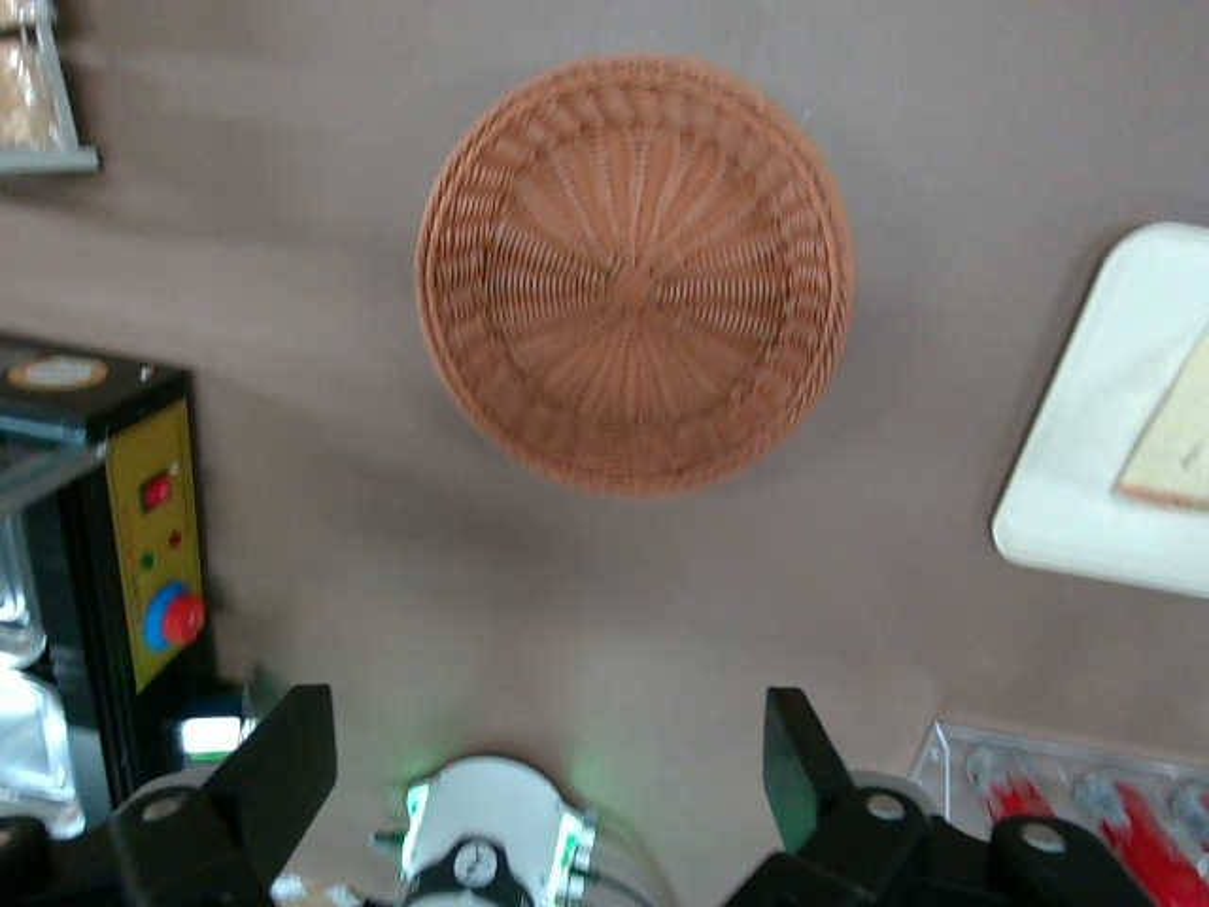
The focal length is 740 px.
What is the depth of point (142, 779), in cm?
64.6
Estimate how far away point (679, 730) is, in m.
0.713
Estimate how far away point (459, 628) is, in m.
0.688
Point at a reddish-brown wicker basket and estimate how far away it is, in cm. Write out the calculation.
Position in the image: (635, 250)
Edge pixels: (618, 58), (651, 493)
Size in the image = √((651 − 618)² + (493 − 58)²) = 436 px
Physical size ≈ 28.7 cm
Distance = focal length × physical size / size in the image = 740 × 28.7 / 436 = 48.7 cm
